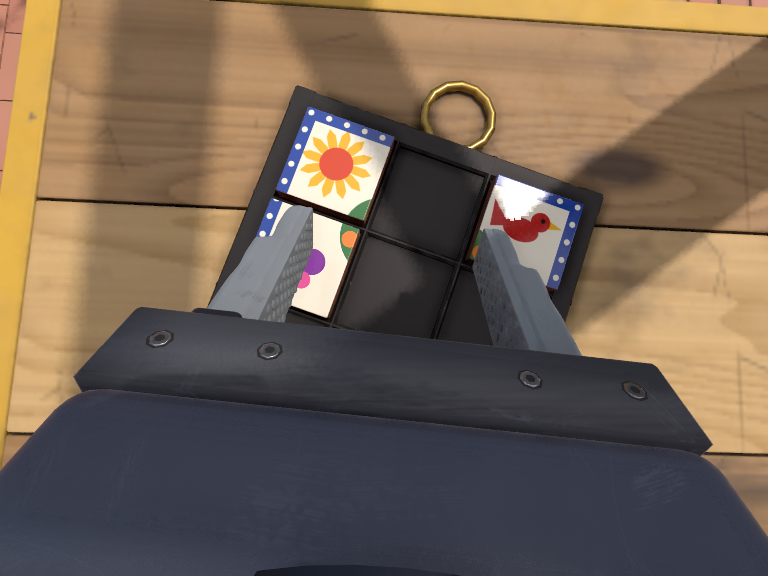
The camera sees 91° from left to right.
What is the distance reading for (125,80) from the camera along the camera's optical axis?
9.35 inches

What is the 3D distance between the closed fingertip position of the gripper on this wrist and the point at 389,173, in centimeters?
8.4

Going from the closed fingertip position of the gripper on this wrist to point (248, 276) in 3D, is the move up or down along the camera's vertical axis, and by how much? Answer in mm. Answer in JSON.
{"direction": "down", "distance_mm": 18}

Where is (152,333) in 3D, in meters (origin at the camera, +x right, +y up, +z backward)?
(-0.044, -0.009, -0.072)

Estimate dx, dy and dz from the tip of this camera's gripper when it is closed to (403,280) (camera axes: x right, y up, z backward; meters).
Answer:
(0.007, -0.017, -0.066)

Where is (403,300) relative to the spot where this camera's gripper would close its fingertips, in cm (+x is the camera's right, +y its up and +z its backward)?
(0.7, -2.9, -6.5)

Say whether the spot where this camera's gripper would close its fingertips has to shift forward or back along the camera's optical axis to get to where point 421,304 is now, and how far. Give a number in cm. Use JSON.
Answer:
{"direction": "forward", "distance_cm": 6.5}

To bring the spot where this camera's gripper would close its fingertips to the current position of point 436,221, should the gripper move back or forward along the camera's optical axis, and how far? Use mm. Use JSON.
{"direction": "forward", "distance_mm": 70}

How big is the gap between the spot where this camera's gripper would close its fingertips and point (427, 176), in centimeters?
9.0

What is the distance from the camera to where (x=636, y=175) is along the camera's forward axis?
244 millimetres

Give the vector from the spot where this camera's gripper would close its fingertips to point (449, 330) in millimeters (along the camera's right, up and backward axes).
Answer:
(34, -47, -64)

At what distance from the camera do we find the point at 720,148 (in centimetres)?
24.8

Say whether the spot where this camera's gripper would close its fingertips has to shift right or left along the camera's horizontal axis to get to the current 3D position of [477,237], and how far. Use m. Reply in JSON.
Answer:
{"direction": "right", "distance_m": 0.050}

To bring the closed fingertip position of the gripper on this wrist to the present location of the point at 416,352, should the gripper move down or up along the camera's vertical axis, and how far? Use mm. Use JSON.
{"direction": "down", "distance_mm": 35}

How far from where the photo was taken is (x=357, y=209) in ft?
0.718

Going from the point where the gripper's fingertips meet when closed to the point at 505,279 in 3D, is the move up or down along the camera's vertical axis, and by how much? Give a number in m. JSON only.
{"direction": "down", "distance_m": 0.019}

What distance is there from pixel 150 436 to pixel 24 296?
24.7 cm

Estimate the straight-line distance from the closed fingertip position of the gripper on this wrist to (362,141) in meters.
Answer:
0.091

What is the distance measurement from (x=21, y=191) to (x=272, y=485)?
11.21 inches

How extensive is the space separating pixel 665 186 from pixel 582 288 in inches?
3.49
